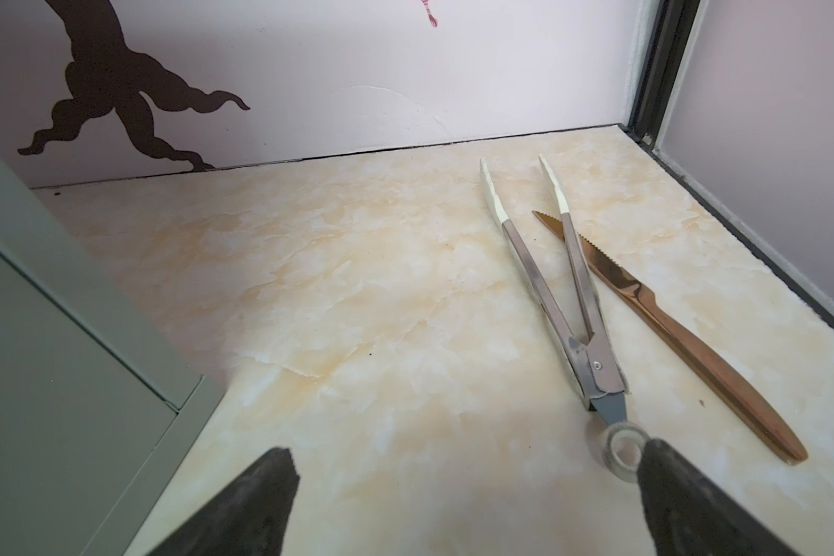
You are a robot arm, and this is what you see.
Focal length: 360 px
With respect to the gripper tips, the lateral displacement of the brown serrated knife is 143 millimetres to the right.
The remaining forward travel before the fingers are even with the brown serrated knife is 83 millimetres.
